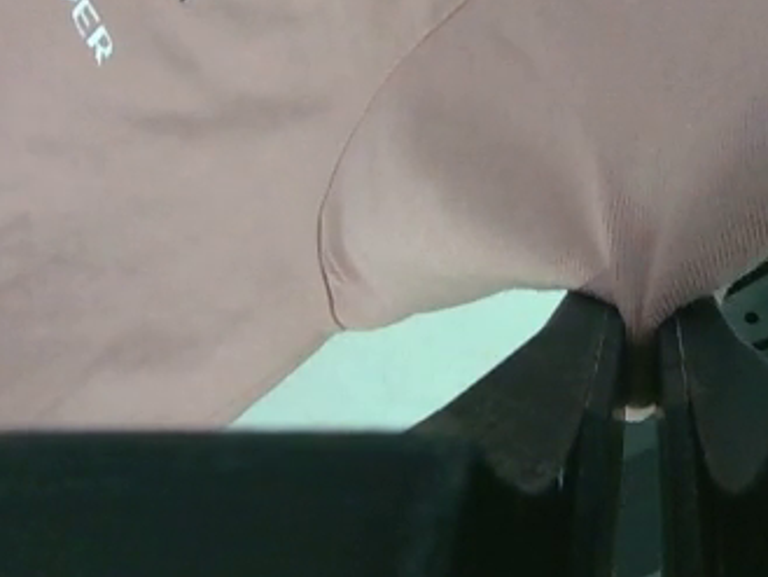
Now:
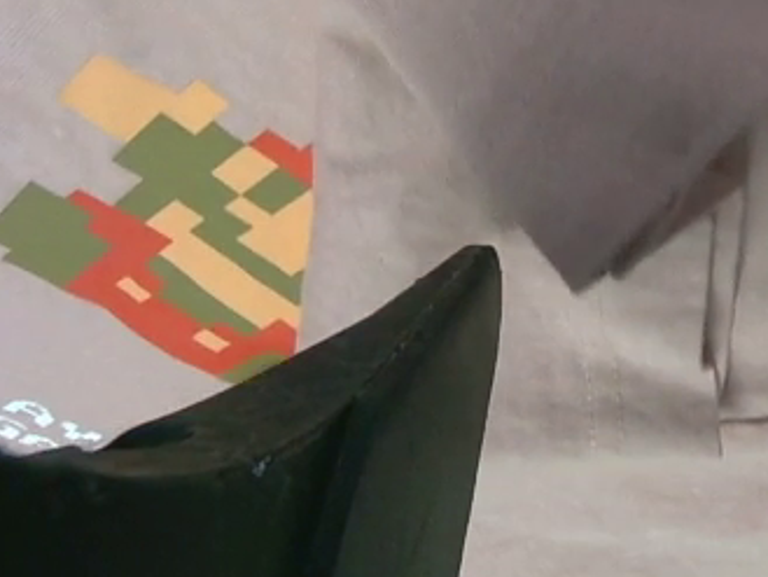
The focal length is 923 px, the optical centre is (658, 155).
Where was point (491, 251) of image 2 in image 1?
moved
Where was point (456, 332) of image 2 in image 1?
on the gripper
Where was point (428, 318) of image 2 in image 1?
on the gripper
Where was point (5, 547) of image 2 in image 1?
on the gripper
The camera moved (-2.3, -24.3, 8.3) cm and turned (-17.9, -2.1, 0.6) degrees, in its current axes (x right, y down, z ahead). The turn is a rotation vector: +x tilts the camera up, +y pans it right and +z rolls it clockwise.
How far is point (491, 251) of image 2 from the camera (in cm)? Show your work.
Same point in image 1: it moved, so can't triangulate
Depth by eye ≈ 14.5 cm
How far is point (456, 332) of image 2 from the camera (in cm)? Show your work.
Same point in image 1: it moves with the camera, so can't triangulate
Depth by eye ≈ 11.6 cm
